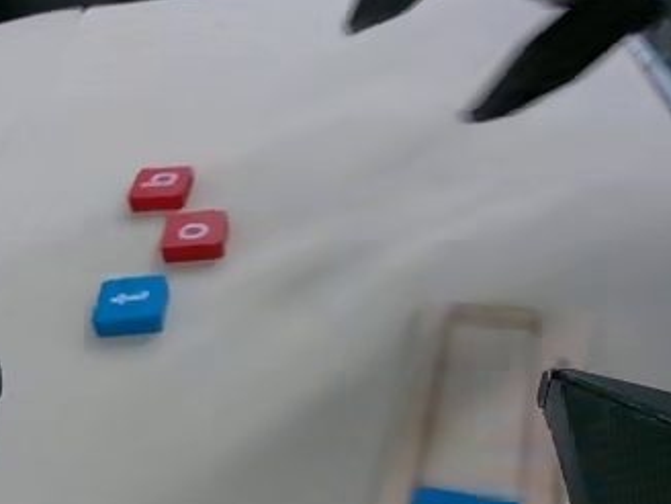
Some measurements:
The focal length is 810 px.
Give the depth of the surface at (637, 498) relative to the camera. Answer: 85 millimeters
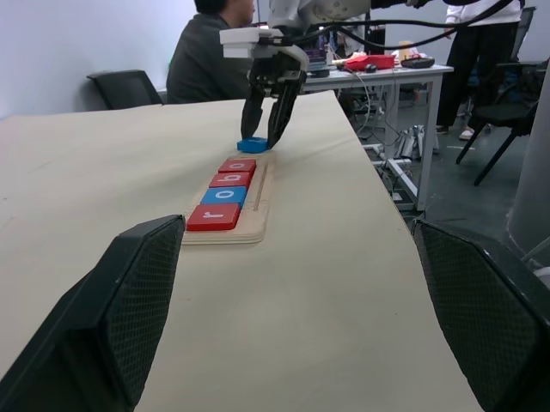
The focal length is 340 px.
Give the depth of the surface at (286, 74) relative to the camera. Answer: 357 millimeters
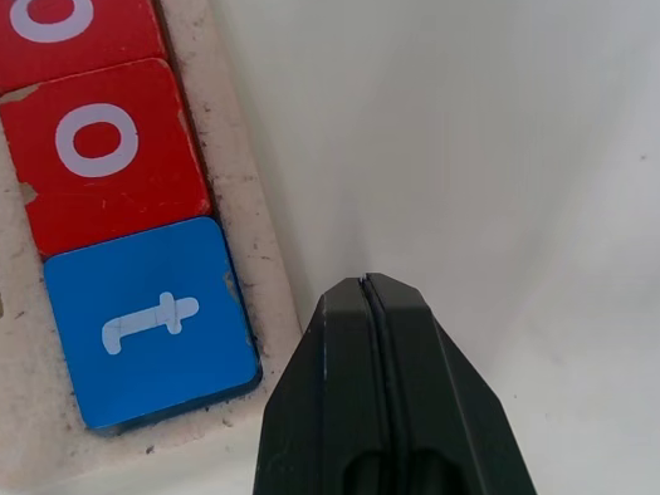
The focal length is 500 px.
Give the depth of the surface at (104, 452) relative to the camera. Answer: 96 millimeters
